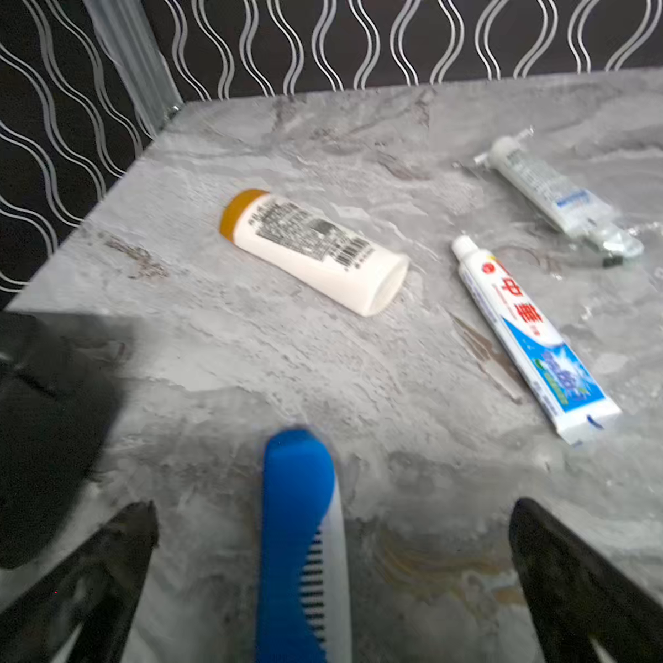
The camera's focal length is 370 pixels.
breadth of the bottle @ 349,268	0.035 metres
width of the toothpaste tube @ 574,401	0.023 metres
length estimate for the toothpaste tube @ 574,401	0.104 metres
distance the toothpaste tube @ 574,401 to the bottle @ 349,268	0.109 metres
